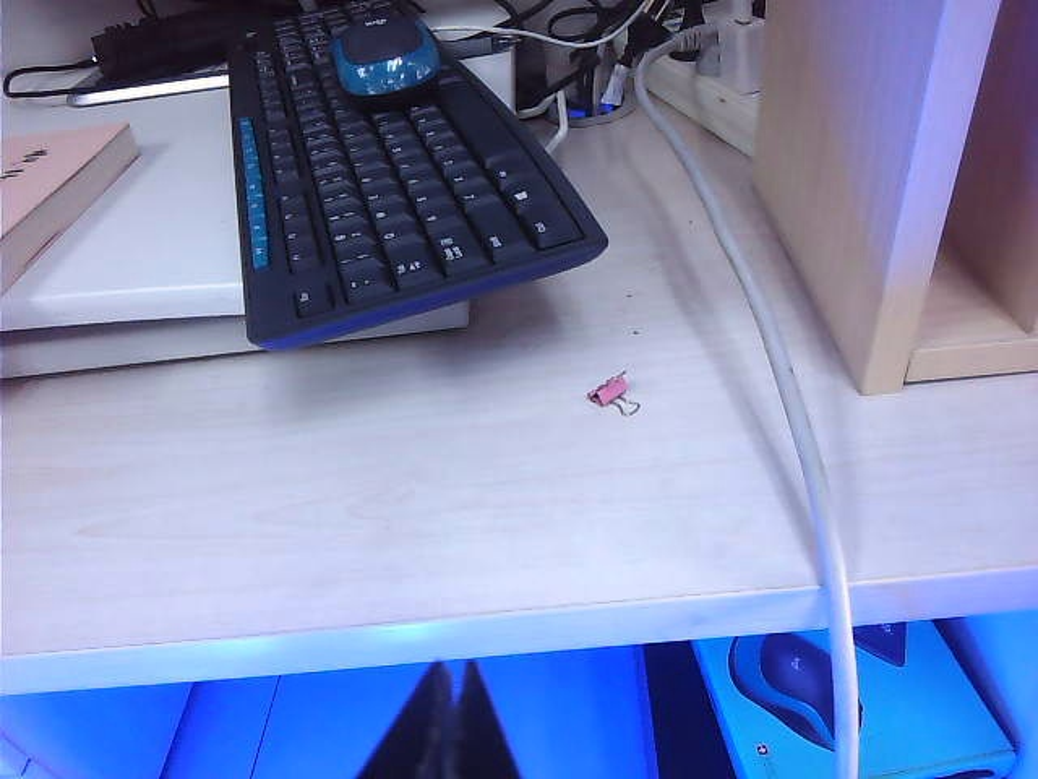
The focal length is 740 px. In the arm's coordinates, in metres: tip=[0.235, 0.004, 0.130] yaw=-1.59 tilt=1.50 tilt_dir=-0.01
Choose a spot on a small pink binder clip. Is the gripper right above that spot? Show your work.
Small pink binder clip: at (612, 391)
Spot straight below the gripper: below the image
Offset right in the image ≈ 0.026 m
Offset up in the image ≈ 0.208 m
Image right, in the arm's axes = (cos(yaw), sin(yaw)) = (cos(-1.59), sin(-1.59)) = (-0.019, -1.000)
Image up, in the arm's axes = (-sin(yaw), cos(yaw)) = (1.000, -0.019)
Move = offset right · image right + offset up · image up = 0.026 · (-0.019, -1.000) + 0.208 · (1.000, -0.019) = (0.208, -0.030) m
Goal = tip + move = (0.235, 0.004) + (0.208, -0.030) = (0.443, -0.026) m
Length of the move = √(0.208² + (-0.030)²) = 0.210 m
Lined up (within 0.02 m)? 0.210 ≥ 0.02, so no
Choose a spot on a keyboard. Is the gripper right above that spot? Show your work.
Keyboard: at (391, 180)
Spot straight below the gripper: below the image
Offset right in the image ≈ -0.064 m
Offset up in the image ≈ 0.273 m
Image right, in the arm's axes = (cos(yaw), sin(yaw)) = (cos(-1.59), sin(-1.59)) = (-0.019, -1.000)
Image up, in the arm's axes = (-sin(yaw), cos(yaw)) = (1.000, -0.019)
Move = offset right · image right + offset up · image up = -0.064 · (-0.019, -1.000) + 0.273 · (1.000, -0.019) = (0.274, 0.059) m
Goal = tip + move = (0.235, 0.004) + (0.274, 0.059) = (0.509, 0.063) m
Length of the move = √(0.274² + 0.059²) = 0.280 m
Lined up (within 0.02 m)? 0.280 ≥ 0.02, so no
